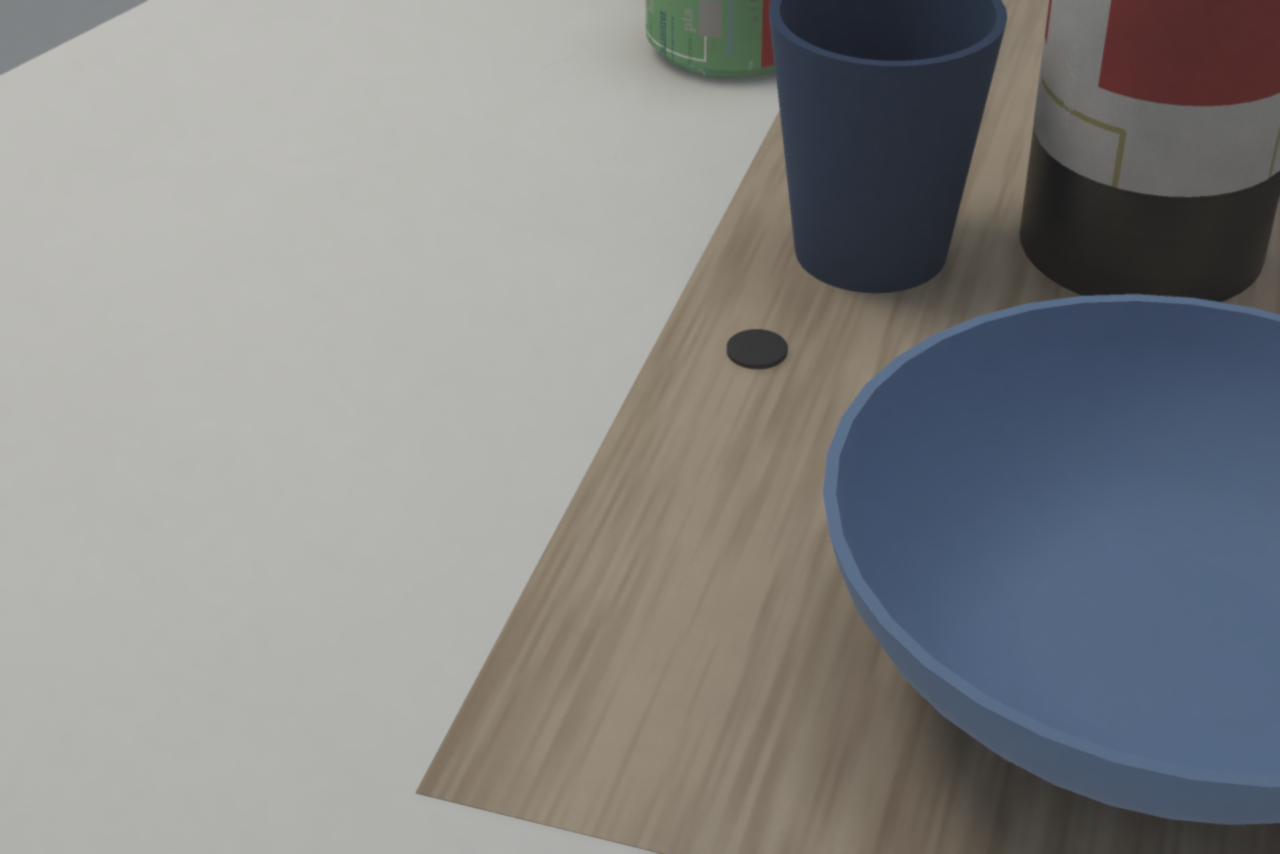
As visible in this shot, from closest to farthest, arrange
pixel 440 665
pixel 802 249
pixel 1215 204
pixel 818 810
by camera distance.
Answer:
pixel 818 810, pixel 440 665, pixel 1215 204, pixel 802 249

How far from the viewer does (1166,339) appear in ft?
1.57

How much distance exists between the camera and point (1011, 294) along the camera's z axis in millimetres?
565

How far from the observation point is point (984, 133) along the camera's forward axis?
64.3 cm

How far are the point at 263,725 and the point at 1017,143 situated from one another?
1.126ft

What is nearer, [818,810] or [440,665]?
[818,810]

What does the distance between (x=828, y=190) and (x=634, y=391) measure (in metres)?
0.08

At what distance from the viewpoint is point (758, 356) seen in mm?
539

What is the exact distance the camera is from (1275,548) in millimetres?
464

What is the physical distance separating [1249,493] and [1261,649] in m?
0.05

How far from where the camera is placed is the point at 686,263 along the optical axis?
0.58 m

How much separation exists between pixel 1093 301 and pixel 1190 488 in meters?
0.05

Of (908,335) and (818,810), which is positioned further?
(908,335)

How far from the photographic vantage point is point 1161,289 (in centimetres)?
55.2

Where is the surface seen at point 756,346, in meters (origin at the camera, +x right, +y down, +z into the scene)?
(0.034, -0.024, 0.543)

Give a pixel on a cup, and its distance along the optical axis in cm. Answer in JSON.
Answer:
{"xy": [880, 130], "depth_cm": 52.3}

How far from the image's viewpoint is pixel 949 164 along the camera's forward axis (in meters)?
0.54

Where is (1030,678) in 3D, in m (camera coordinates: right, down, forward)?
(0.092, 0.059, 0.433)
